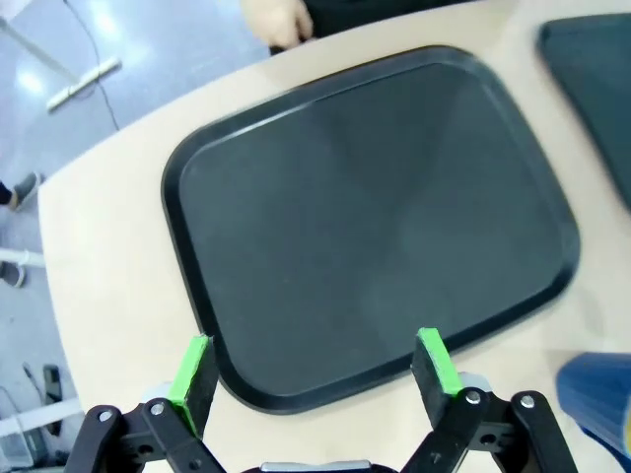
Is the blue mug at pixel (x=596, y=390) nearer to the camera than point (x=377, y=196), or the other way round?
the blue mug at pixel (x=596, y=390)
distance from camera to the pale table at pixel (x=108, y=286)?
roughly 0.316m
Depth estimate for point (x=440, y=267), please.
roughly 0.283m
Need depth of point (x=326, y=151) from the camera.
roughly 0.310m
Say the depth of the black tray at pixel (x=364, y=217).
roughly 0.296m
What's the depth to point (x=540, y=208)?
roughly 0.281m
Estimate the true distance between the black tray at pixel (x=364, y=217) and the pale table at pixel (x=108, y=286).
roughly 0.257m
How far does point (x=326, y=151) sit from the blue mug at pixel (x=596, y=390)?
roughly 0.302m
